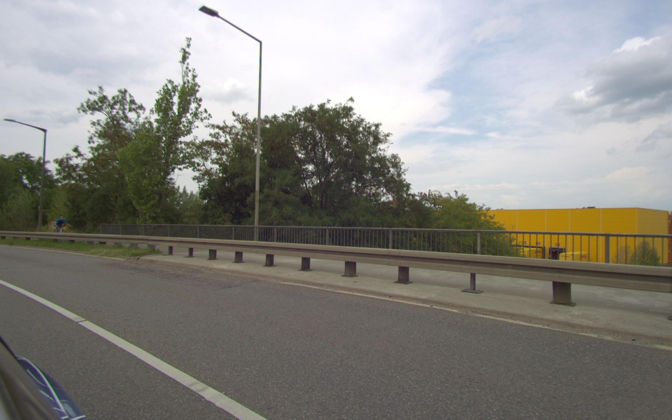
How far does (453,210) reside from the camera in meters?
28.5

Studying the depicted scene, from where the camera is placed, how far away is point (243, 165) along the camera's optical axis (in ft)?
57.8

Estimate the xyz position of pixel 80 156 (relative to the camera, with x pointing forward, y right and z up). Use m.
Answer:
(21.77, -15.89, 3.21)

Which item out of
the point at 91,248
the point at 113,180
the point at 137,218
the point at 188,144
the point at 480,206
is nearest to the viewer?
the point at 91,248

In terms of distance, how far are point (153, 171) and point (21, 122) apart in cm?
1725

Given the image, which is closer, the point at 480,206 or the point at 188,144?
the point at 188,144

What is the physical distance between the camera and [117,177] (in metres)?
25.1

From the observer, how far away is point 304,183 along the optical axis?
768 inches

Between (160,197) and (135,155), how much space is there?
9.41 ft

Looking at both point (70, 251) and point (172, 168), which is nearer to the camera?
point (70, 251)

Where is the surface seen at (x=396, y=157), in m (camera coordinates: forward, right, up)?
(21.29, 3.62, 3.04)

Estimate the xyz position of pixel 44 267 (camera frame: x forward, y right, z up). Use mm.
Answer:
(10153, -8466, -1603)

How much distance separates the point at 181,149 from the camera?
2022 cm

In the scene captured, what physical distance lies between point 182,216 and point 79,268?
2044 cm

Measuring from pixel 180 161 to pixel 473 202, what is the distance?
2672cm

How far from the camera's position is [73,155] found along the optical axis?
21545 mm

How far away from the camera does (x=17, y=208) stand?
3560 centimetres

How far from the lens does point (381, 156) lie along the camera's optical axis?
18.7 metres

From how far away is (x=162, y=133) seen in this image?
18519mm

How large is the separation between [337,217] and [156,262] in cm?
886

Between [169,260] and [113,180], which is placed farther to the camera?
[113,180]

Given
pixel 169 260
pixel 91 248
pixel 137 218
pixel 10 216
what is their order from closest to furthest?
pixel 169 260 < pixel 91 248 < pixel 137 218 < pixel 10 216

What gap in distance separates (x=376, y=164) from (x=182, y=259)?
12.1 m
